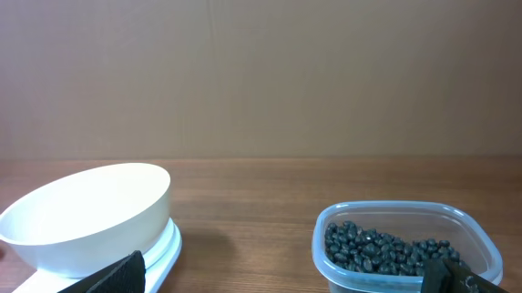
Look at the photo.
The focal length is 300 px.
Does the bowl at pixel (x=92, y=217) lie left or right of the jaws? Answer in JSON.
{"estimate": "left"}

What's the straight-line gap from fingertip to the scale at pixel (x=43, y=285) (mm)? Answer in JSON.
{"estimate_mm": 359}

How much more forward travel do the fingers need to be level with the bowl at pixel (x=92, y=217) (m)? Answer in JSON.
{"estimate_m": 0.232}

